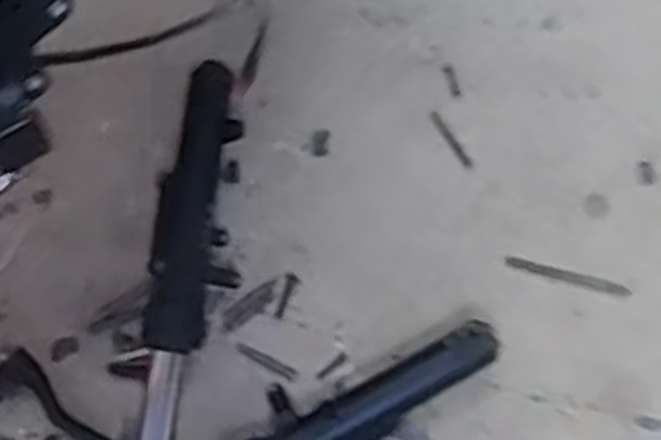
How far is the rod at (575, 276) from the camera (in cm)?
73.2
